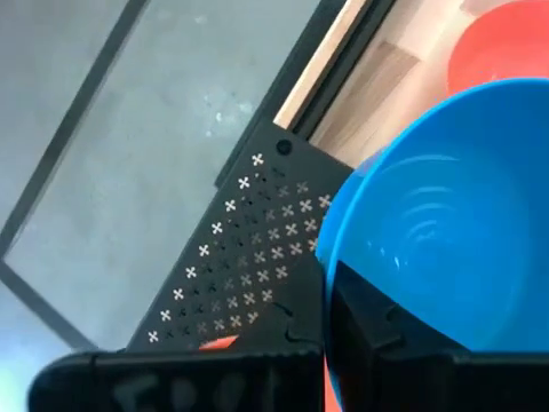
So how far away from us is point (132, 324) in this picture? 1359 millimeters
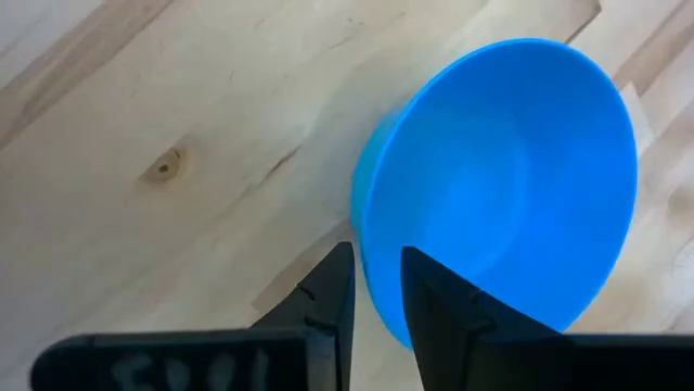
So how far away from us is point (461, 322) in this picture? 63 millimeters
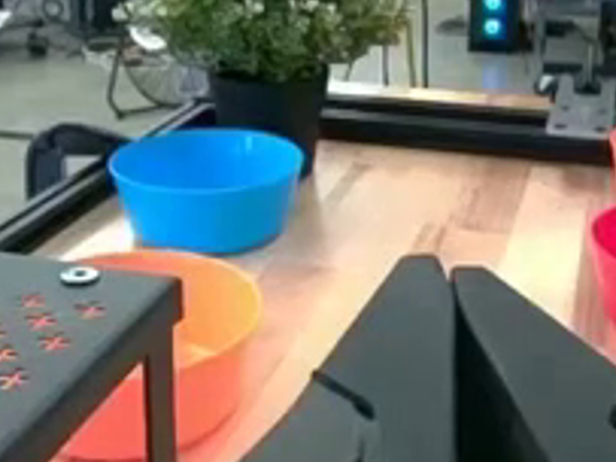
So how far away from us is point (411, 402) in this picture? 73 millimeters
